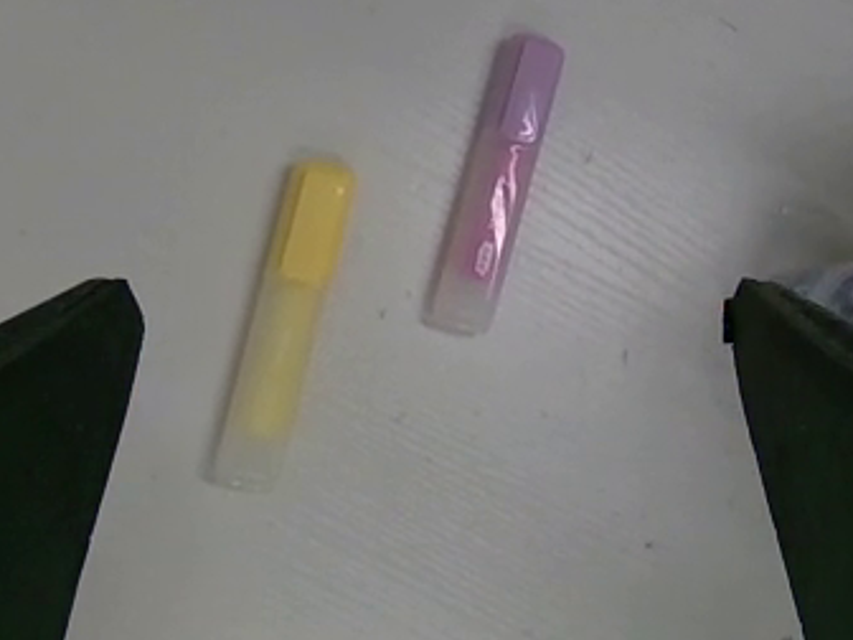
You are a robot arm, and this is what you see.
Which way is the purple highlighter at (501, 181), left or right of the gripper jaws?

Right

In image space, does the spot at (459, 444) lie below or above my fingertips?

Below

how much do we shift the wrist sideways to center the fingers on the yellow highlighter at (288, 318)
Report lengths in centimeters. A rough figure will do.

Left 6 cm

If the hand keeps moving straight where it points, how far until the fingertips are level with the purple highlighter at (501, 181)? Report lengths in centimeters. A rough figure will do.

Approximately 16 cm

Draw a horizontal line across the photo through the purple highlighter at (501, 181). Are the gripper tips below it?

Yes

